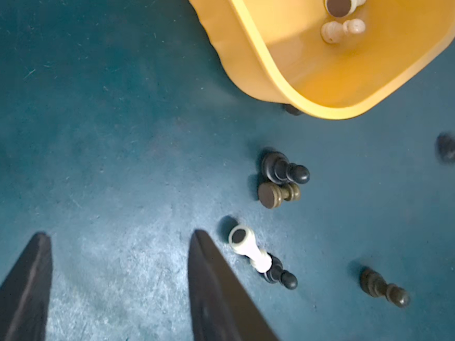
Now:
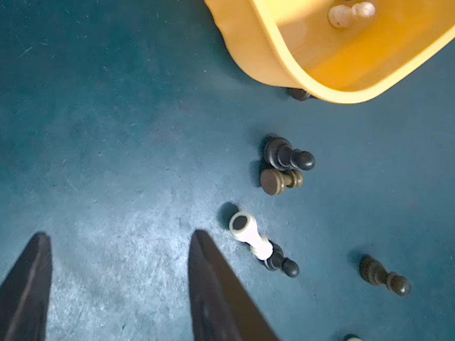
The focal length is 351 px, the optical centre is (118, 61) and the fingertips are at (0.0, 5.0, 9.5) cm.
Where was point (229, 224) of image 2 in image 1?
[228, 237]
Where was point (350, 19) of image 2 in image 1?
[341, 35]
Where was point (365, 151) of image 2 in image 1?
[360, 164]
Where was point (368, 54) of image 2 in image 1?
[359, 69]
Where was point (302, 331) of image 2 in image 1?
out of view
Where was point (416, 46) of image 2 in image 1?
[405, 60]
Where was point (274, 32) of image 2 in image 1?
[262, 50]
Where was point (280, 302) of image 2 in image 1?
[281, 314]
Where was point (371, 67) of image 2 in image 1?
[362, 83]
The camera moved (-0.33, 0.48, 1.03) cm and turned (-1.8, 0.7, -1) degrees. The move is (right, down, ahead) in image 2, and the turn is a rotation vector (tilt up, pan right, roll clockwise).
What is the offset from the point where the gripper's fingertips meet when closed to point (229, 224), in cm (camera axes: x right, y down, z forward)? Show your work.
Match in image 1: (228, 237)
Lens distortion: small
Corrected for the turn = (228, 237) rotated by (1.8, -0.7, 1) degrees = (219, 225)
Parallax in x = 219 - 229 = -10 px
Pixels from centre = 219 - 118 = 101 px
Depth = (focal length * move right - pixels from centre * move ahead) / parallax = (351 * (-0.33) - 101 * 1.03) / (-10) = (-115.83 - 104.03) / (-10) = -219.86 / (-10) = 22.0 cm
Right of the camera ~ 7.0 cm
Down from the camera ~ 9.6 cm
Offset = (right, down, depth) - fingertips = (7.0, 9.6, 22.0) - (0.0, 5.0, 9.5) = (7.0, 4.6, 12.5) cm
Between the fingers? no
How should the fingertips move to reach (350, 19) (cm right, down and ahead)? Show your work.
Match in image 1: (341, 35)
Lens distortion: small
Corrected for the turn = (341, 35) rotated by (1.8, -0.7, 1) degrees = (336, 28)
Parallax in x = 336 - 350 = -14 px
Pixels from centre = 336 - 118 = 218 px
Depth = (focal length * move right - pixels from centre * move ahead) / parallax = (351 * (-0.33) - 218 * 1.03) / (-14) = (-115.83 - 224.54) / (-14) = -340.37 / (-14) = 24.3 cm
Right of the camera = (x - centre x) * depth / focal length = (350 - 118) * 24.3 / 351 = 16.1 cm
Down from the camera = (y - centre y) * depth / focal length = (19 - 61) * 24.3 / 351 = -2.9 cm
Offset = (right, down, depth) - fingertips = (16.1, -2.9, 24.3) - (0.0, 5.0, 9.5) = (16.1, -7.9, 14.8) cm
Between the fingers? no
